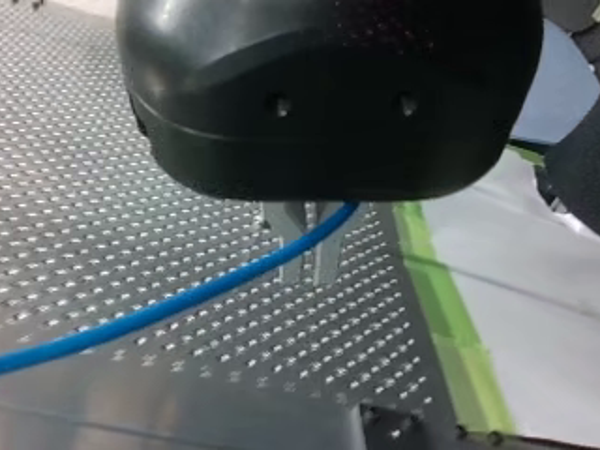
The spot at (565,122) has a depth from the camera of 1.098 metres.
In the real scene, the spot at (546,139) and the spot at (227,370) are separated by 0.861 metres, point to point.
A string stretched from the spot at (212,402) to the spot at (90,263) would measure 0.152 metres.
